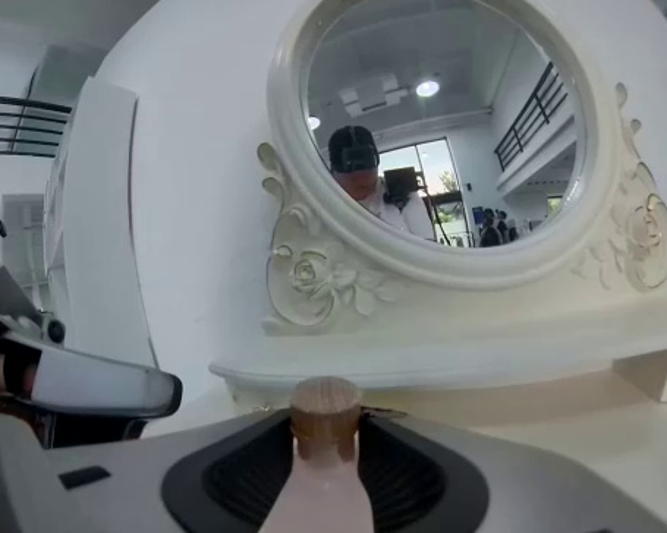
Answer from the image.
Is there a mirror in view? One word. Yes
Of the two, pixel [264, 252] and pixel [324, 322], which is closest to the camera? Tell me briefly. Pixel [324, 322], I think.
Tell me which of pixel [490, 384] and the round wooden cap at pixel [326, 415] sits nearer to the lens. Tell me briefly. The round wooden cap at pixel [326, 415], I think.
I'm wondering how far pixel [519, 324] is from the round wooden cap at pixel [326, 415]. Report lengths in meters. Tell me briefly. 0.281 m
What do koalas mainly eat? Eucalyptus leaves
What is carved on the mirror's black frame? The frame is white, with carved flowers and leaves.
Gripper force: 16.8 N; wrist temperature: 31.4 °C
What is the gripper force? 16.8 N
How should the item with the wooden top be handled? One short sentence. Grip it gently around its body and keep it upright.
